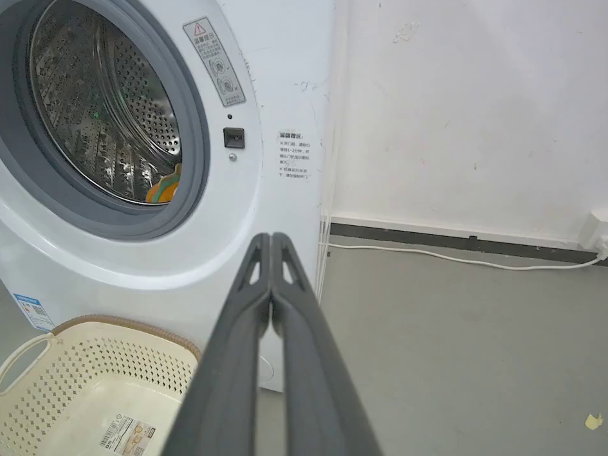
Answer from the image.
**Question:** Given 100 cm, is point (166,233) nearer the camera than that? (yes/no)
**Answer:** yes

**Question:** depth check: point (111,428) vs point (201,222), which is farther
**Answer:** point (111,428)

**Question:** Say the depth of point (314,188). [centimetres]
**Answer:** 32.7

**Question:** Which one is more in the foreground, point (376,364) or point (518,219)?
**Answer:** point (376,364)

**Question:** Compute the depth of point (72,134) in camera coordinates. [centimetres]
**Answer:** 47.4

